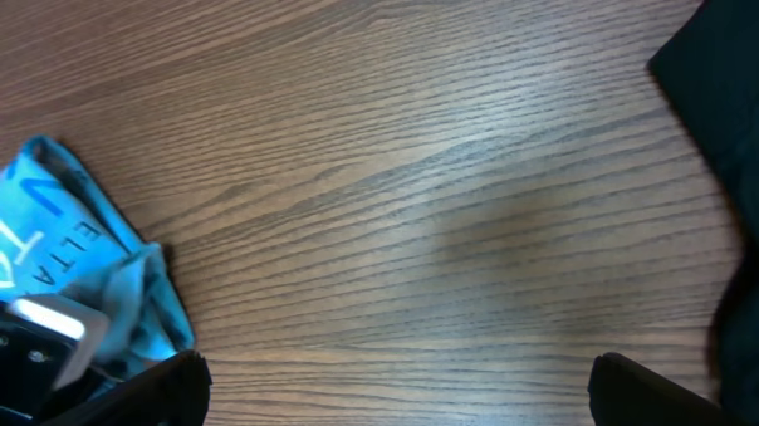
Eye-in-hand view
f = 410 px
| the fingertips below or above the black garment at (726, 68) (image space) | Below. |
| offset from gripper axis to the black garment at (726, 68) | Right by 15.9 cm and up by 5.9 cm. |
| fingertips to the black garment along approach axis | 13.9 cm. |
